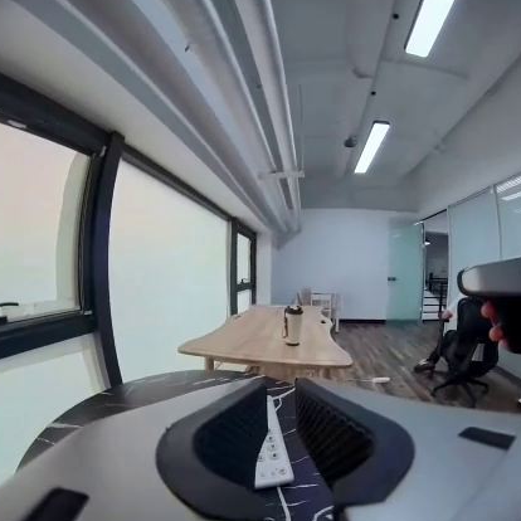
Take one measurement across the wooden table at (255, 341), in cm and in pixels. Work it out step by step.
True size ~ 75.8 cm
Edge pixels: (189, 340), (338, 344)
Apparent size = sqrt((338 - 189)**2 + (344 - 340)**2) = 149 px
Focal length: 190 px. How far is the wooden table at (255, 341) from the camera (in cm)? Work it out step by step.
Distance from the camera = focal length * true size / apparent size = 190 * 75.8 / 149 = 96.7 cm
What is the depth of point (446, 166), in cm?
235.4
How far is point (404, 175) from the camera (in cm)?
339.7
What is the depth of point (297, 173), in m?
1.50
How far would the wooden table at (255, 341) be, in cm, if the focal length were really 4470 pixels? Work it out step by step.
Distance from the camera = focal length * true size / apparent size = 4470 * 75.8 / 149 = 2274.0 cm
